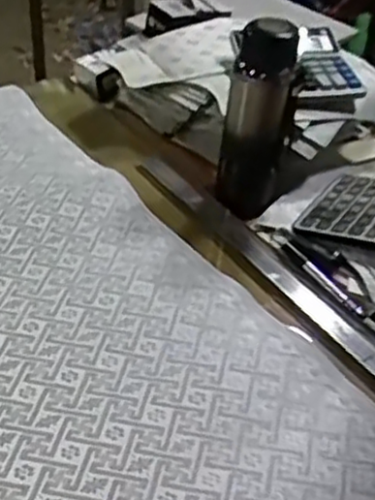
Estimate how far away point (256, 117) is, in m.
0.844
